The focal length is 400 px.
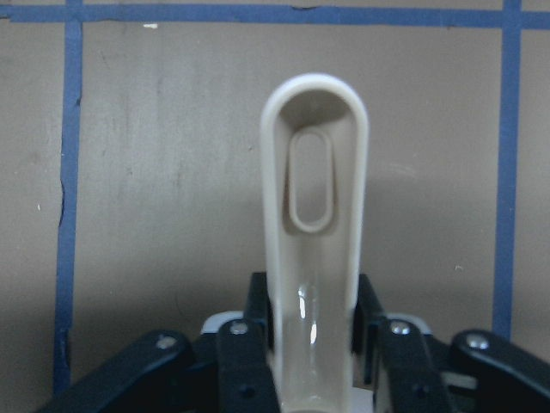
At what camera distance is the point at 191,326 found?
220 mm

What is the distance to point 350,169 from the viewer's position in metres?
0.16

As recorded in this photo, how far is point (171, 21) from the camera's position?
222 millimetres

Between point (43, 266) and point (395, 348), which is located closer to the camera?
point (395, 348)

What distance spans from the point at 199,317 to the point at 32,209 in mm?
112

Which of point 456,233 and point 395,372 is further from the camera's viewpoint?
point 456,233

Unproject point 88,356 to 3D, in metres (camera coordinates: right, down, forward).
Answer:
(-0.107, 0.085, 0.223)

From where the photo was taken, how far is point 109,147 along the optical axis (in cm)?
22.3

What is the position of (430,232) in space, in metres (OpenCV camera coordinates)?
(0.079, 0.015, 0.214)

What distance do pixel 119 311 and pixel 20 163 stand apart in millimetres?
101

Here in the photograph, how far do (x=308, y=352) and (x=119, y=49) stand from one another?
187mm

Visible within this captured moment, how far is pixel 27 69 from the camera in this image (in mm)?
225

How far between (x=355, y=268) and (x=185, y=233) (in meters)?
0.11

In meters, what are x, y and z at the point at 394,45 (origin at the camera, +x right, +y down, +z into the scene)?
(0.060, -0.085, 0.215)

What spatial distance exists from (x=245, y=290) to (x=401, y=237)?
8.9 centimetres

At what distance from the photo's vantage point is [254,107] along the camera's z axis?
0.721 feet

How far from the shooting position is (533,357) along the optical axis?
98mm

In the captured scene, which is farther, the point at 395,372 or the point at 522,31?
the point at 522,31

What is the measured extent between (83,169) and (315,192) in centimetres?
12.9

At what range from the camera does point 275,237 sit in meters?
0.14

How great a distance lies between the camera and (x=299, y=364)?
0.522ft
